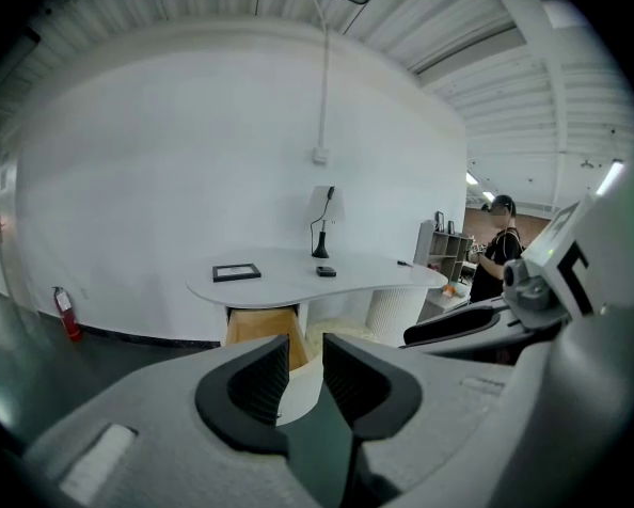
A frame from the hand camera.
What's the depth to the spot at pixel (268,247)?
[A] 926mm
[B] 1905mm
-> [A] 926mm
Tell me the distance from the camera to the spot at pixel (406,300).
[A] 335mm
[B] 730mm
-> [B] 730mm
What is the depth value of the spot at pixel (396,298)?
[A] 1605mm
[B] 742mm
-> [B] 742mm
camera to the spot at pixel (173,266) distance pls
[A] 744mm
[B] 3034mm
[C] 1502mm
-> [A] 744mm
